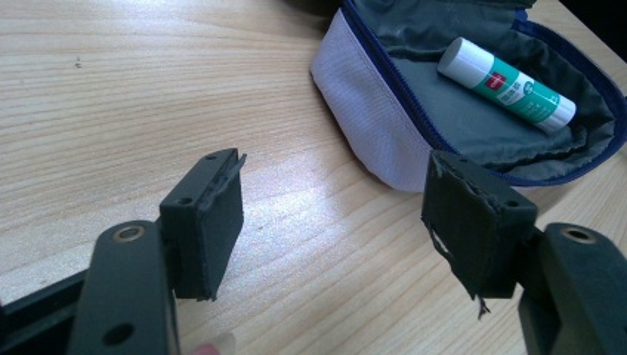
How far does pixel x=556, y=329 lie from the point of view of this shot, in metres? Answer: About 0.062 m
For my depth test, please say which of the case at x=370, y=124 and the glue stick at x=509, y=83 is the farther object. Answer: The glue stick
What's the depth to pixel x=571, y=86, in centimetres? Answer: About 25.0 cm
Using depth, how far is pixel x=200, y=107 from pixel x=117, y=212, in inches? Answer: About 2.3 in
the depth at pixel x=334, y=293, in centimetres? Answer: About 12.6 cm
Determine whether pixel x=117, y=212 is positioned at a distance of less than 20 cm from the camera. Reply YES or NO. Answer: YES
